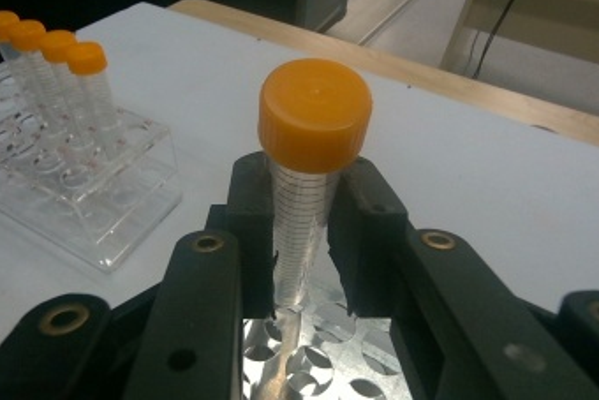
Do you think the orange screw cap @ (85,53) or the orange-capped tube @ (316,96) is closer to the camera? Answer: The orange-capped tube
